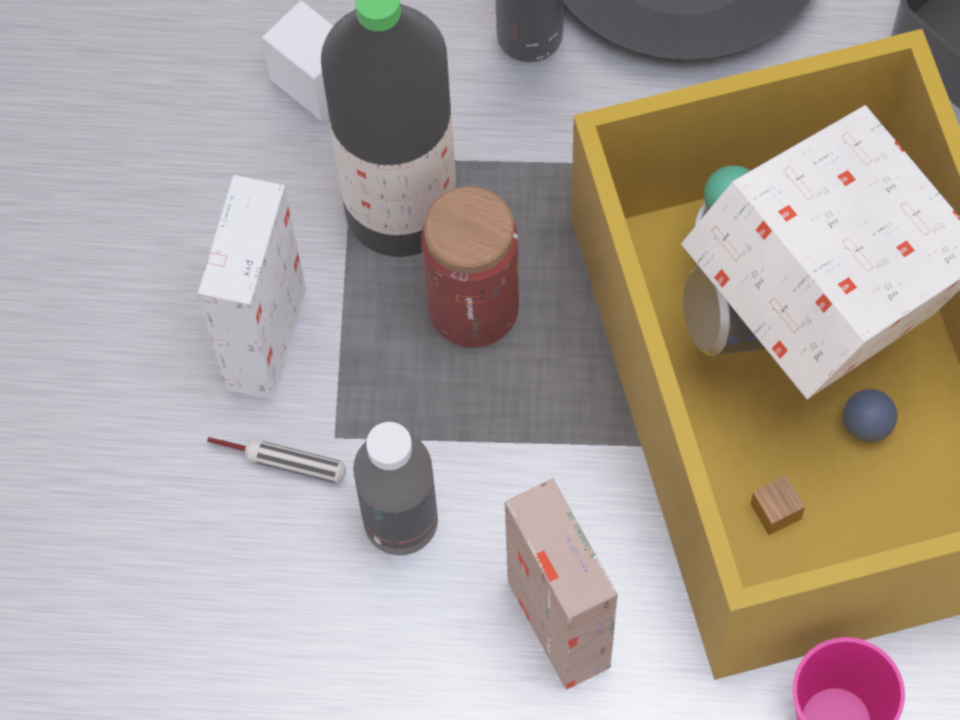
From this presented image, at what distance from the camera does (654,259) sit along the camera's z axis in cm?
194.4

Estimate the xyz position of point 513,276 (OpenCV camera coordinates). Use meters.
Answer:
(0.024, -0.061, 1.843)

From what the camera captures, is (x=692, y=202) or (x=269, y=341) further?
(x=692, y=202)

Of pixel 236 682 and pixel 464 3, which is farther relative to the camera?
pixel 464 3

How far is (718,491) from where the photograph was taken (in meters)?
1.871

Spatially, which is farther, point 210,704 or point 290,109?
point 290,109

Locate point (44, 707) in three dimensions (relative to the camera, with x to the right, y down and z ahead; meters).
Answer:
(-0.312, 0.249, 1.823)

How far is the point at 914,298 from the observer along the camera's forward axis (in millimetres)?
1692

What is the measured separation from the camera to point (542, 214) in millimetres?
1964

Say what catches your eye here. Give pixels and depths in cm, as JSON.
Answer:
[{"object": "screwdriver", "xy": [289, 459], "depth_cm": 187.4}]

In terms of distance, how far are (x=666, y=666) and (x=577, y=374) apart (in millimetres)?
235

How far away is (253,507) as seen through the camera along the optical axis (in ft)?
6.159

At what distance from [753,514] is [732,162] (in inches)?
10.54

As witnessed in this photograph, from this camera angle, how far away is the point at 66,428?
1.905 m

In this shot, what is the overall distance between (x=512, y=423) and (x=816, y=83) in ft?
1.103

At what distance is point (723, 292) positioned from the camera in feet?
5.699

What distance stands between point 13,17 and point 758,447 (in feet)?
2.270

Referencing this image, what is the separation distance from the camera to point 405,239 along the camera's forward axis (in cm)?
192.4
